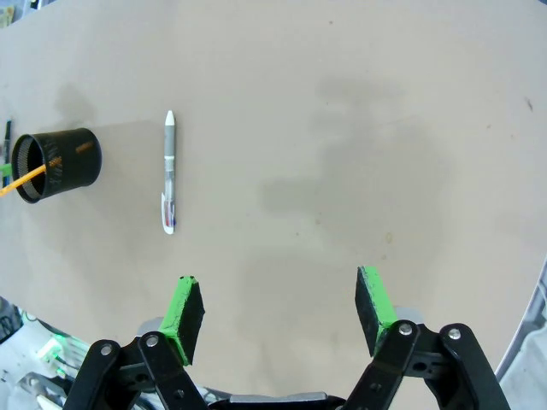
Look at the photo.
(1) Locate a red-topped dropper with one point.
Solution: not visible
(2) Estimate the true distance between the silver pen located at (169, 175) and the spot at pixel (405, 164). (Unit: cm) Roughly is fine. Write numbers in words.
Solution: twenty-six centimetres
